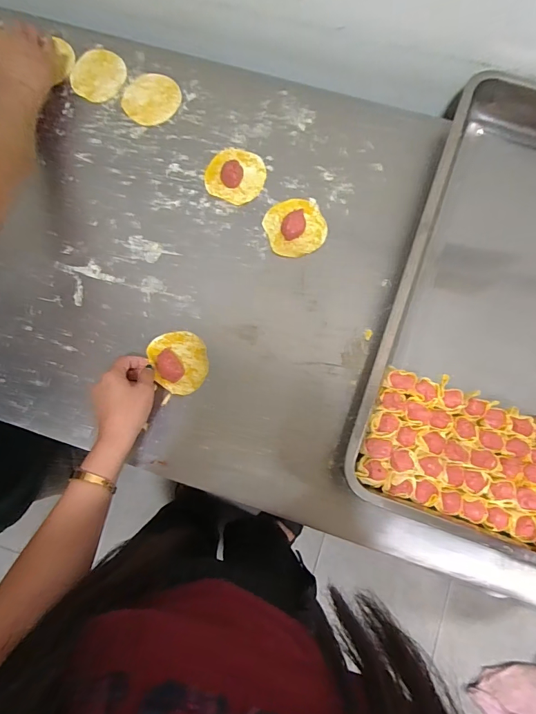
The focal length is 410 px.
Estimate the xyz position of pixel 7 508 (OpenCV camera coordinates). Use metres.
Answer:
(-0.432, 0.252, 0.625)

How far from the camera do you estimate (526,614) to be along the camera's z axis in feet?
3.840

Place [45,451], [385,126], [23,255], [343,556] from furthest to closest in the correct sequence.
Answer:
1. [343,556]
2. [45,451]
3. [385,126]
4. [23,255]

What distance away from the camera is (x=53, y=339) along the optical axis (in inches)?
20.84

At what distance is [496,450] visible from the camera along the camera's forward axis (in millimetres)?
489

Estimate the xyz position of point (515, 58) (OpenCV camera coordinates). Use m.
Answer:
(0.315, -0.379, 0.581)

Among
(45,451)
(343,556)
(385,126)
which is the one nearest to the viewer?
(385,126)

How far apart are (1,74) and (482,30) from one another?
0.615 m

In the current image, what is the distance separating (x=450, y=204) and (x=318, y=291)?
0.752 feet

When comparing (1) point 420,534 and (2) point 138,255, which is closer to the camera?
(1) point 420,534

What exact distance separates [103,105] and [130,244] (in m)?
0.222

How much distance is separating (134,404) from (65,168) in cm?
38.0

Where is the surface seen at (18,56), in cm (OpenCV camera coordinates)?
(-32.1, -38.4, 53.7)

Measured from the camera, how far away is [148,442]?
49.9cm

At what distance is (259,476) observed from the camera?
1.644ft

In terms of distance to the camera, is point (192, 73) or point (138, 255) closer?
point (138, 255)

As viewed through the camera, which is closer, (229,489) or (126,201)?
(229,489)

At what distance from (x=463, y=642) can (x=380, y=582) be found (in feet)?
0.964

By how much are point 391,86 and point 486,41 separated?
119mm

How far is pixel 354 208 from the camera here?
23.46 inches

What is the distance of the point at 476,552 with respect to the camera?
0.489 metres

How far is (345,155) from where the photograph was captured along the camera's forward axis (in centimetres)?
61.3

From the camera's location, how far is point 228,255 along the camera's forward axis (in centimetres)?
56.8
